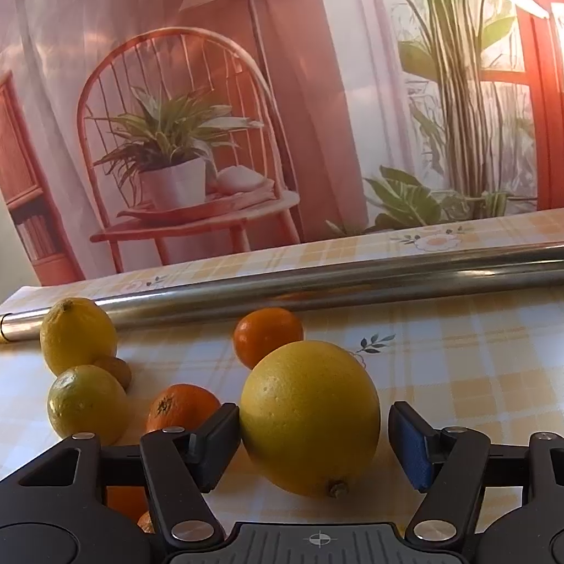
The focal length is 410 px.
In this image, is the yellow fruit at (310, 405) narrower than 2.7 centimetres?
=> nope
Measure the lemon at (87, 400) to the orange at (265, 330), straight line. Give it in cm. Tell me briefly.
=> The orange at (265, 330) lies at a distance from the lemon at (87, 400) of about 10.3 centimetres.
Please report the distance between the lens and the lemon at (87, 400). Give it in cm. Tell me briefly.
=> The z-distance from the camera to the lemon at (87, 400) is 18.7 centimetres.
